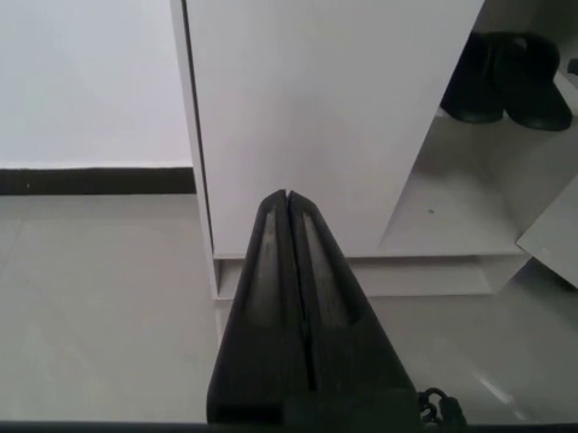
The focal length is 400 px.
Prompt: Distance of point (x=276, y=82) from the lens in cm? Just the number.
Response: 30.3

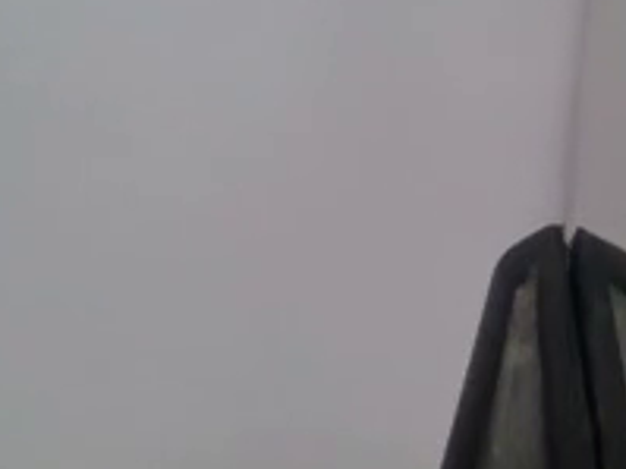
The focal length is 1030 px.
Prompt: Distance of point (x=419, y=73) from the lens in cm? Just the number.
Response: 52.0

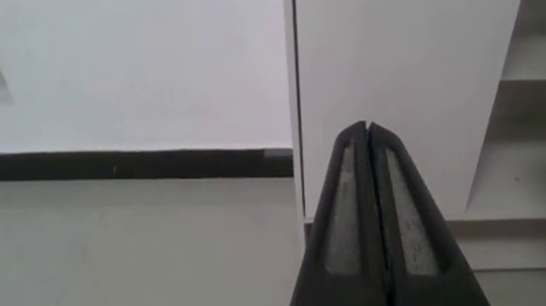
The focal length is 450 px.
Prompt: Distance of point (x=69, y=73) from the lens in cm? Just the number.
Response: 69.1

